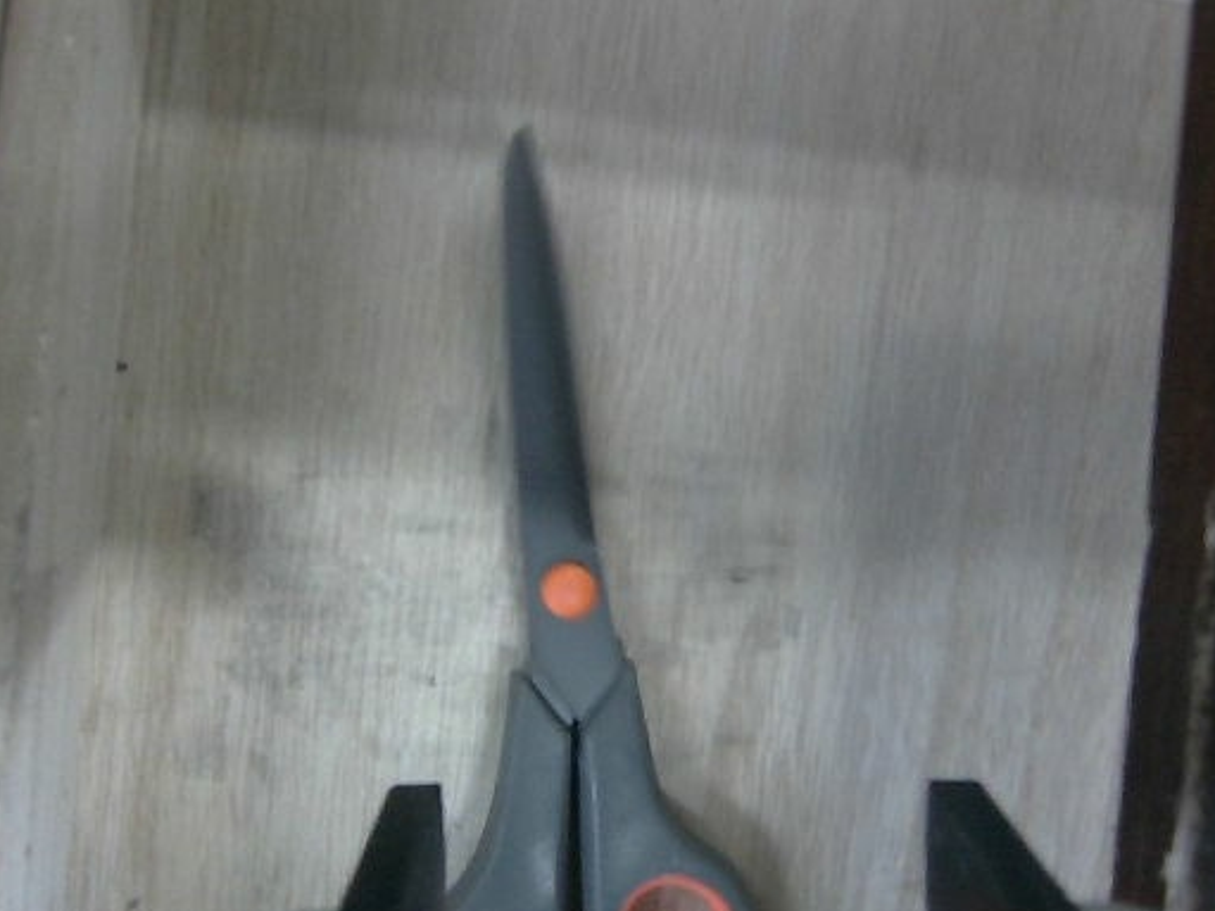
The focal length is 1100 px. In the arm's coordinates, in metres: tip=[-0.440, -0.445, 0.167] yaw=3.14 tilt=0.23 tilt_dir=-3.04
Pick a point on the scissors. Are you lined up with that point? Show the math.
Scissors: pixel (581, 838)
Going straight down, the gripper lands at: (614, 738)
Gap right in the image ~ -0.006 m
Gap up in the image ~ -0.018 m
Image right, in the arm's axes = (cos(yaw), sin(yaw)) = (cos(3.14), sin(3.14)) = (-1.000, 0.002)
Image up, in the arm's axes = (-sin(yaw), cos(yaw)) = (-0.002, -1.000)
Move = gap right * image right + gap up * image up = -0.006 * (-1.000, 0.002) + (-0.018) * (-0.002, -1.000) = (0.006, 0.018) m
Goal = tip + move = (-0.440, -0.445) + (0.006, 0.018) = (-0.434, -0.427) m
Distance to move = sqrt(0.006**2 + 0.018**2) = 0.019 m
Lined up (within 0.02 m)? 0.019 < 0.02, so yes
